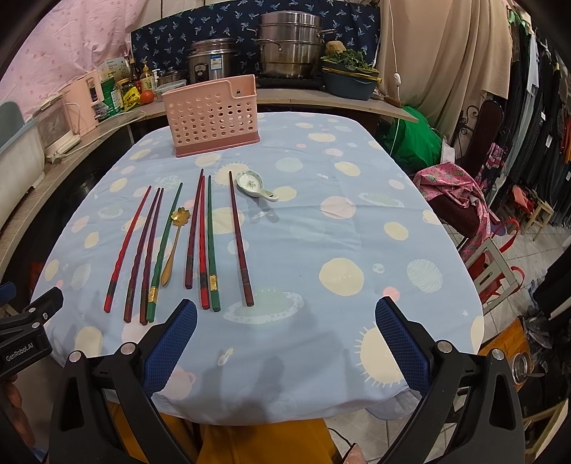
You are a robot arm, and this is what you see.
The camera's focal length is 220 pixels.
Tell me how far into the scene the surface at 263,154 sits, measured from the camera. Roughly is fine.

It's about 40 cm away.

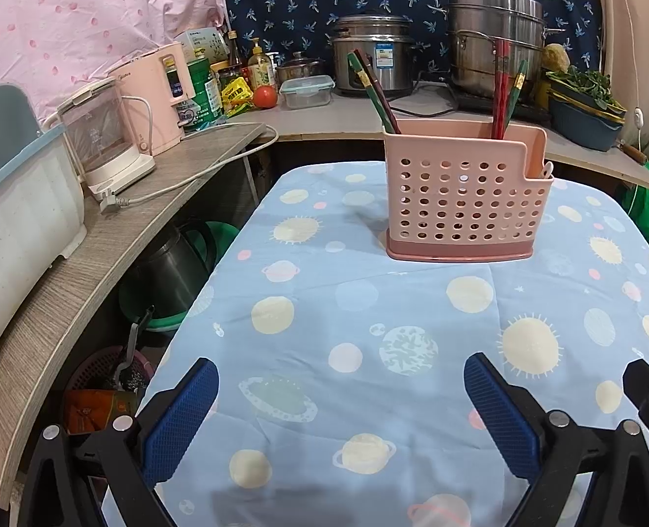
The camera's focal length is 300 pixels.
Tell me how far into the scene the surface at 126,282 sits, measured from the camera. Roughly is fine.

It's about 59 cm away.

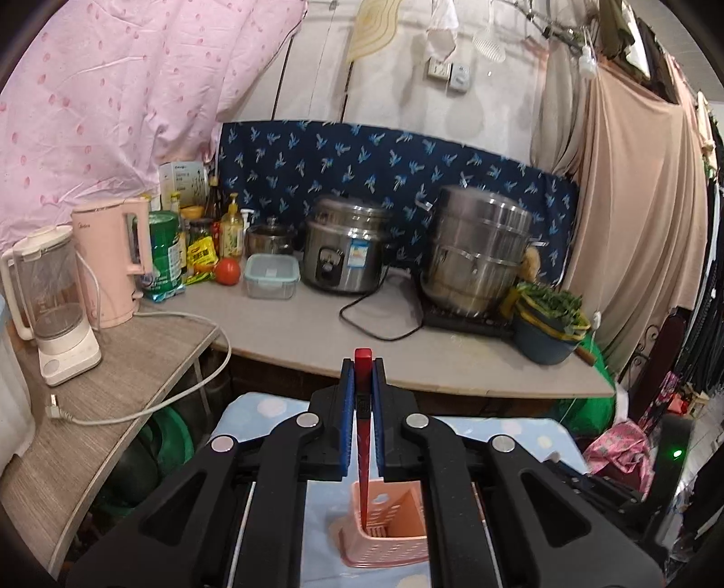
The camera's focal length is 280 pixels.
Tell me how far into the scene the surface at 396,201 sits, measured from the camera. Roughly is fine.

It's about 95 cm away.

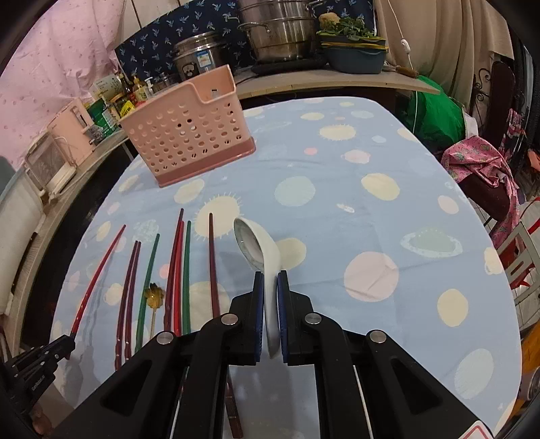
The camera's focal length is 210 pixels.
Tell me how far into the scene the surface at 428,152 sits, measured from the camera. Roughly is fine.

It's about 25 cm away.

